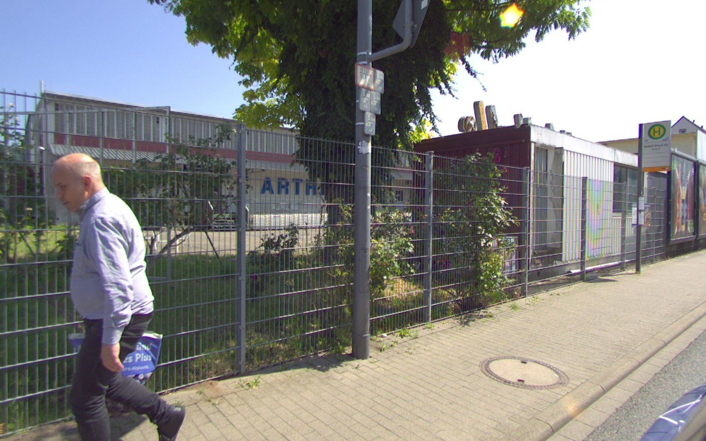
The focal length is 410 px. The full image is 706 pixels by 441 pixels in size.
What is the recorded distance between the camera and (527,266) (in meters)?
8.03

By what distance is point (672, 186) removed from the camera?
12557mm

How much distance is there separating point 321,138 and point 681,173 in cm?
1422

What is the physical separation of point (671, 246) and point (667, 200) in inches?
60.0

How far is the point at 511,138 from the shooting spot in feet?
27.2

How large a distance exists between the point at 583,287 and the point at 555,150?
2990 millimetres

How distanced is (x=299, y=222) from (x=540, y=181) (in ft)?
20.9

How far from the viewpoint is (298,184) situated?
371 cm

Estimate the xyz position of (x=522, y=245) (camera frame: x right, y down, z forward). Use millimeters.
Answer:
(2777, 401, 6875)

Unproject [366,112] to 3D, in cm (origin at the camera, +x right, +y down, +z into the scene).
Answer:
(12, -98, 385)

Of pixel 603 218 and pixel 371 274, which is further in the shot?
pixel 603 218

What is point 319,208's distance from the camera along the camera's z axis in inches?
156

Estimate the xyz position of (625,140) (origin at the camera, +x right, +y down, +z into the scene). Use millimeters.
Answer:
(22688, -6477, 35103)

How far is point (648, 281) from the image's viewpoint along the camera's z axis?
28.1 feet

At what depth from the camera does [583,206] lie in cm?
946

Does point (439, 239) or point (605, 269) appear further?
point (605, 269)

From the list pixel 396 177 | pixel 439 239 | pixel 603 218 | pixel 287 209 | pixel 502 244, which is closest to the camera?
pixel 287 209

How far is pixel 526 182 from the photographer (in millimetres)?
6822

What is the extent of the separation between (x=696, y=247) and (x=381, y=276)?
14115 mm

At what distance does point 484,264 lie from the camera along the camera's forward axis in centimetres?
583

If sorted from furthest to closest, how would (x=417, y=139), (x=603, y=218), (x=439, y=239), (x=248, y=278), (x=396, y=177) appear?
(x=603, y=218) → (x=417, y=139) → (x=396, y=177) → (x=248, y=278) → (x=439, y=239)

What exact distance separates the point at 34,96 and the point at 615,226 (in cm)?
1246

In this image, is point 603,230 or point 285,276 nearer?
point 285,276
